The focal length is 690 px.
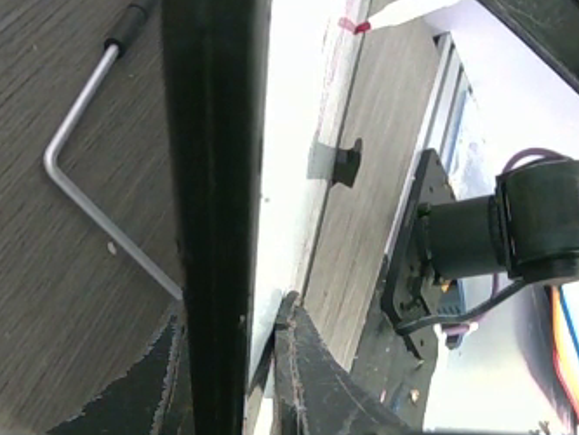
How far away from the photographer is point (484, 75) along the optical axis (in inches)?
31.35

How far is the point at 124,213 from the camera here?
28.3 centimetres

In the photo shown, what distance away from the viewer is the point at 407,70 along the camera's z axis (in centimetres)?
63.4

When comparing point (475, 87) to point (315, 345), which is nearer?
point (315, 345)

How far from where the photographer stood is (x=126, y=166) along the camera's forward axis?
0.950 feet

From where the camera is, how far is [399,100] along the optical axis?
1.961 feet

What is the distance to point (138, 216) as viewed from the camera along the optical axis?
29.0cm

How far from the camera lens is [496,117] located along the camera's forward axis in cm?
83.0

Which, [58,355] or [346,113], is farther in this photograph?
[346,113]

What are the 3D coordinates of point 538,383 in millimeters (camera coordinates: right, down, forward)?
(295, 198, 823)

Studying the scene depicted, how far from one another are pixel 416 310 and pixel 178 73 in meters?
0.476

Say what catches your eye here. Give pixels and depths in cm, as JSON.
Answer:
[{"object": "bent metal rod", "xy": [54, 150], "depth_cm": 25.5}]

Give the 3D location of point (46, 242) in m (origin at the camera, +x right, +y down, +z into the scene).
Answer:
(-0.090, 0.009, 0.246)

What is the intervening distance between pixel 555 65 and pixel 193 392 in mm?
228

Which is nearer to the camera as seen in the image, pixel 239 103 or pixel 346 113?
pixel 239 103

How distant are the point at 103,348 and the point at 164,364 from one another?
0.169 meters

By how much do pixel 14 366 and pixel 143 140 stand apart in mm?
118

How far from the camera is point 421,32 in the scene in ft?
2.278
